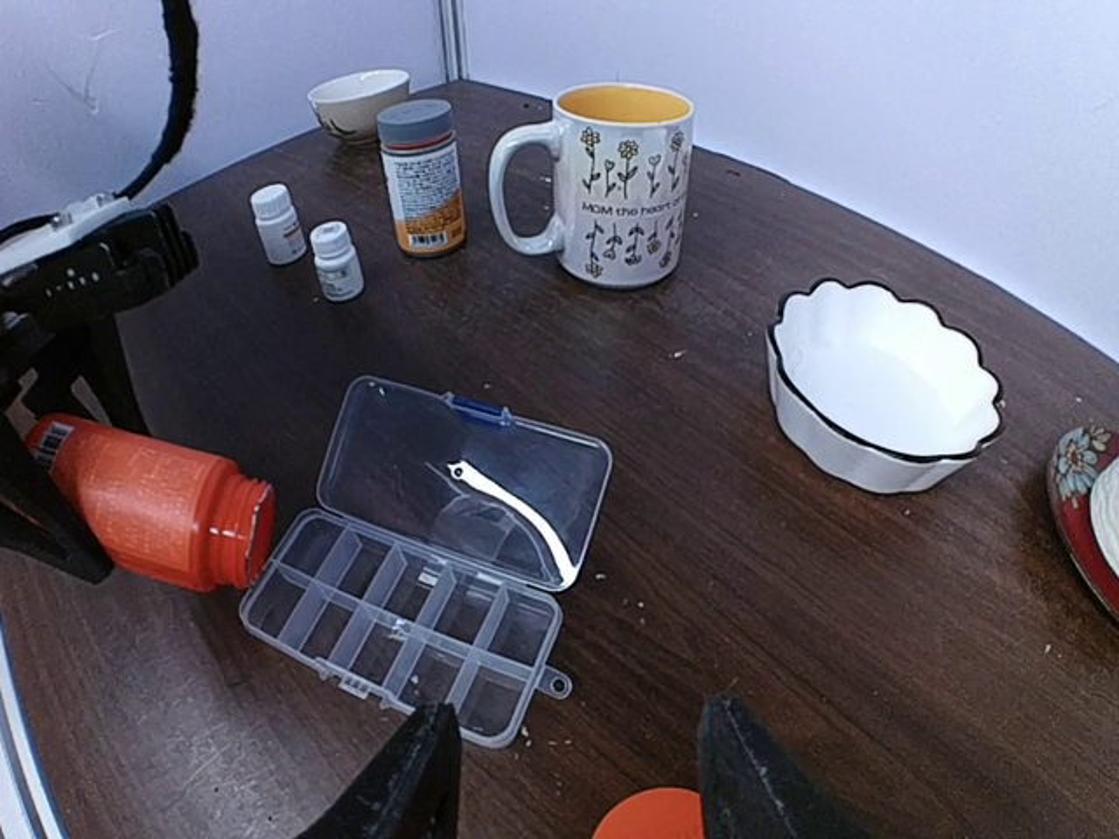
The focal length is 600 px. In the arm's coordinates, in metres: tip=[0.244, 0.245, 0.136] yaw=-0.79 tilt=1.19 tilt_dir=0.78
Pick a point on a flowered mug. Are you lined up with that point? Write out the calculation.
Flowered mug: at (616, 138)
Going straight down, the gripper lands at: (583, 810)
Offset right in the image ≈ 0.028 m
Offset up in the image ≈ 0.298 m
Image right, in the arm's axes = (cos(yaw), sin(yaw)) = (cos(-0.79), sin(-0.79)) = (0.704, -0.710)
Image up, in the arm's axes = (-sin(yaw), cos(yaw)) = (0.710, 0.704)
Move = offset right * image right + offset up * image up = 0.028 * (0.704, -0.710) + 0.298 * (0.710, 0.704) = (0.231, 0.190) m
Target = tip + move = (0.244, 0.245) + (0.231, 0.190) = (0.475, 0.435) m
Distance to move = sqrt(0.231^2 + 0.190^2) = 0.299 m
Lined up (within 0.02 m)? 0.299 >= 0.02, so no
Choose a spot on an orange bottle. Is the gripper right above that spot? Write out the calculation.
Orange bottle: at (172, 511)
Going straight down, the gripper lands at: (583, 810)
Offset right in the image ≈ -0.137 m
Offset up in the image ≈ 0.071 m
Image right, in the arm's axes = (cos(yaw), sin(yaw)) = (cos(-0.79), sin(-0.79)) = (0.704, -0.710)
Image up, in the arm's axes = (-sin(yaw), cos(yaw)) = (0.710, 0.704)
Move = offset right * image right + offset up * image up = -0.137 * (0.704, -0.710) + 0.071 * (0.710, 0.704) = (-0.046, 0.147) m
Target = tip + move = (0.244, 0.245) + (-0.046, 0.147) = (0.198, 0.392) m
Distance to move = sqrt((-0.046)^2 + 0.147^2) = 0.154 m
Lined up (within 0.02 m)? 0.154 >= 0.02, so no
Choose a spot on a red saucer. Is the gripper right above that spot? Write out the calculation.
Red saucer: at (1070, 481)
Going straight down, the gripper lands at: (583, 810)
Offset right in the image ≈ 0.295 m
Offset up in the image ≈ 0.127 m
Image right, in the arm's axes = (cos(yaw), sin(yaw)) = (cos(-0.79), sin(-0.79)) = (0.704, -0.710)
Image up, in the arm's axes = (-sin(yaw), cos(yaw)) = (0.710, 0.704)
Move = offset right * image right + offset up * image up = 0.295 * (0.704, -0.710) + 0.127 * (0.710, 0.704) = (0.298, -0.120) m
Target = tip + move = (0.244, 0.245) + (0.298, -0.120) = (0.542, 0.125) m
Distance to move = sqrt(0.298^2 + (-0.120)^2) = 0.321 m
Lined up (within 0.02 m)? 0.321 >= 0.02, so no
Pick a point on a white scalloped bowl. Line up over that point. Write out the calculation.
White scalloped bowl: at (883, 394)
Going straight down, the gripper lands at: (583, 810)
Offset right in the image ≈ 0.181 m
Offset up in the image ≈ 0.200 m
Image right, in the arm's axes = (cos(yaw), sin(yaw)) = (cos(-0.79), sin(-0.79)) = (0.704, -0.710)
Image up, in the arm's axes = (-sin(yaw), cos(yaw)) = (0.710, 0.704)
Move = offset right * image right + offset up * image up = 0.181 * (0.704, -0.710) + 0.200 * (0.710, 0.704) = (0.269, 0.012) m
Target = tip + move = (0.244, 0.245) + (0.269, 0.012) = (0.513, 0.257) m
Distance to move = sqrt(0.269^2 + 0.012^2) = 0.269 m
Lined up before moving (within 0.02 m)? 0.269 >= 0.02, so no
